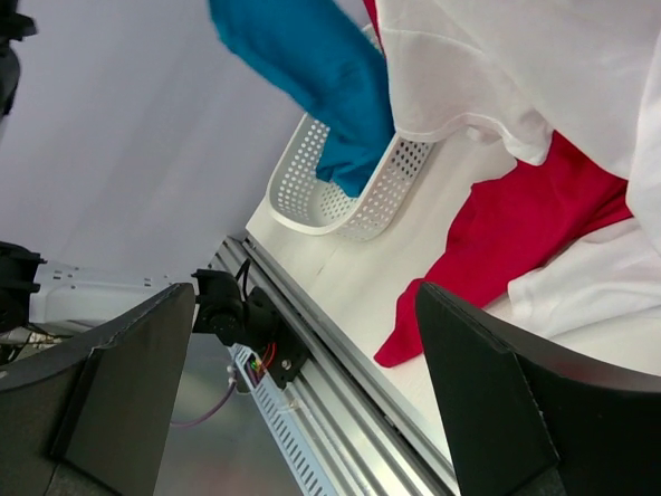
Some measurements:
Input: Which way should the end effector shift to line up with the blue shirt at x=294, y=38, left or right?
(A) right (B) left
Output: B
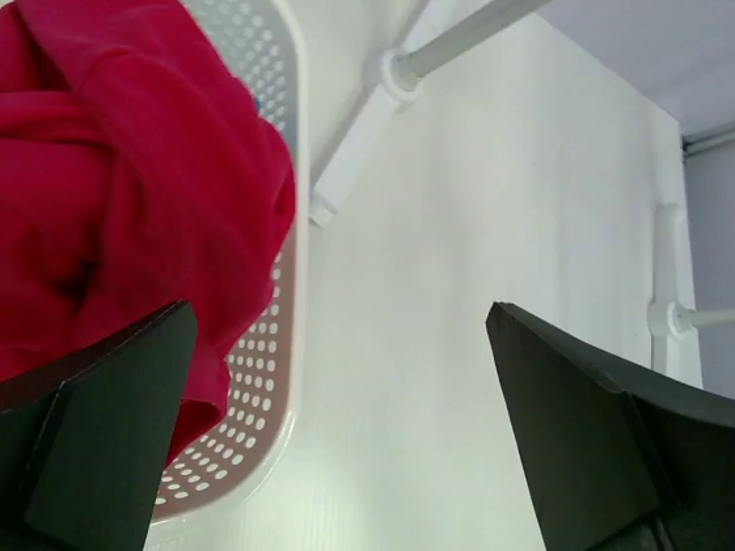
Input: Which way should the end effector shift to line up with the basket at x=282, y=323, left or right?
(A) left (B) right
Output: A
